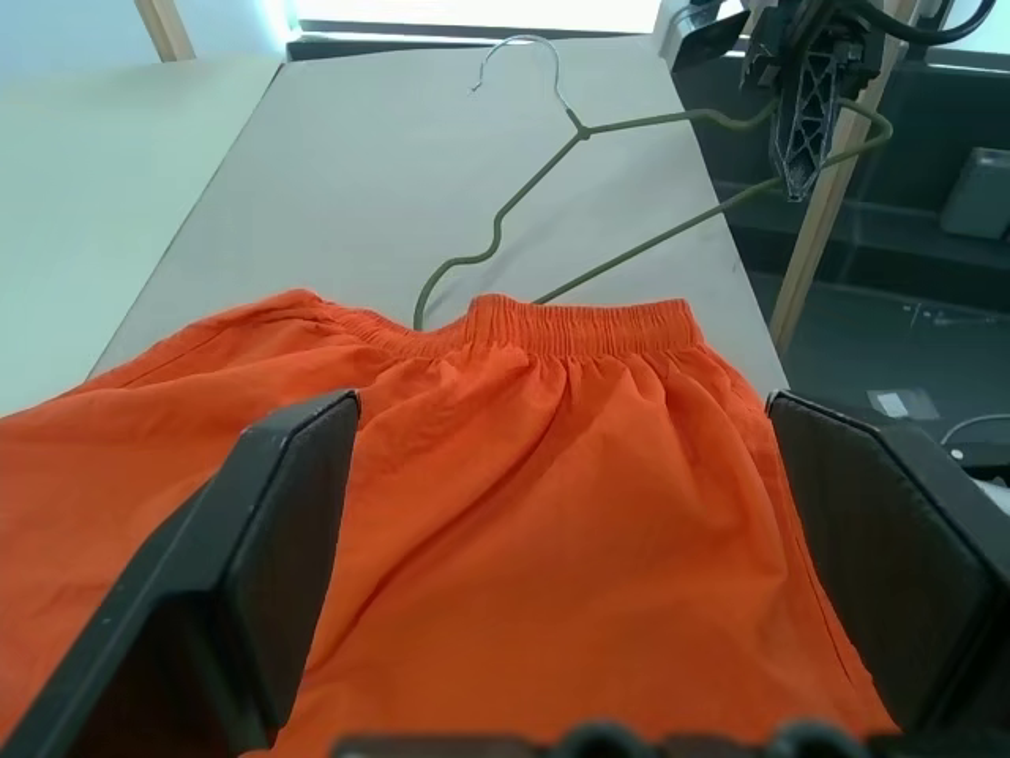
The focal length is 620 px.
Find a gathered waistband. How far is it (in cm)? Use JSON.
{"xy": [545, 330], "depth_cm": 31.5}
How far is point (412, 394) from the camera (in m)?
0.294
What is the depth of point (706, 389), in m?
0.279
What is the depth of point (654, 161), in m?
0.479
